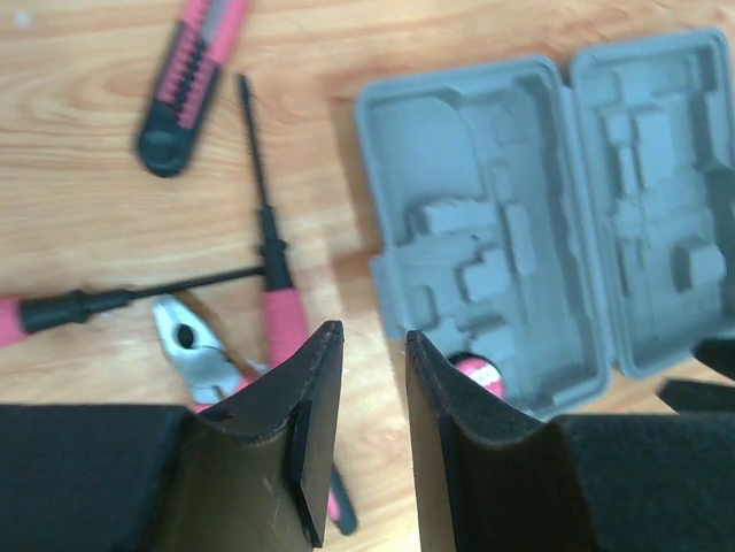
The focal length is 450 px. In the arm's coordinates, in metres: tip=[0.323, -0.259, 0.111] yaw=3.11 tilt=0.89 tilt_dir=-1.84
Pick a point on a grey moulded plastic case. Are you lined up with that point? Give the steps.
Grey moulded plastic case: pixel (557, 217)
Going straight down, the gripper lands at: (324, 310)
Offset right in the picture: about 0.138 m
Offset up in the picture: about 0.056 m
Picture right, in the arm's axes = (cos(yaw), sin(yaw)) = (cos(3.11), sin(3.11)) = (-1.000, 0.032)
Picture up, in the arm's axes = (-sin(yaw), cos(yaw)) = (-0.032, -1.000)
Move = offset right * picture right + offset up * picture up = 0.138 * (-1.000, 0.032) + 0.056 * (-0.032, -1.000) = (-0.140, -0.052) m
Goal = tip + move = (0.323, -0.259) + (-0.140, -0.052) = (0.183, -0.311) m
Length of the move = sqrt((-0.140)^2 + (-0.052)^2) = 0.149 m
Lined up (within 0.02 m)? 0.149 >= 0.02, so no
